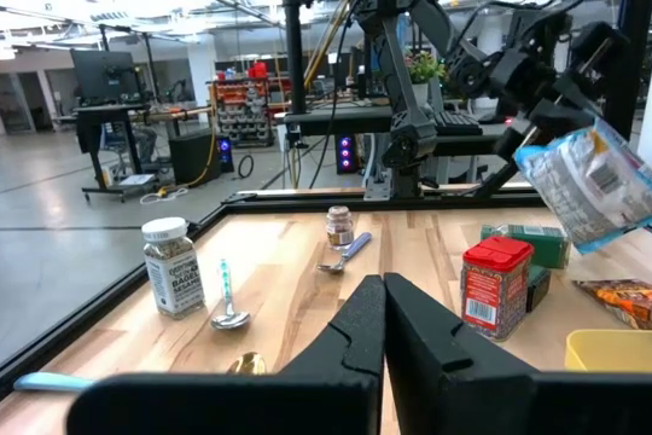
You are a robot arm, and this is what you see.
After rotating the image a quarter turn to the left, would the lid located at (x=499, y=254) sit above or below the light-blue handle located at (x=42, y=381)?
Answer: above
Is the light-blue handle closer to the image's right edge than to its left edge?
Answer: no
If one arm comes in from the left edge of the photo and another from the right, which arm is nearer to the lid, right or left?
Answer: right
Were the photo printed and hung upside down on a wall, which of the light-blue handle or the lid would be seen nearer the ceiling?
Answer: the light-blue handle
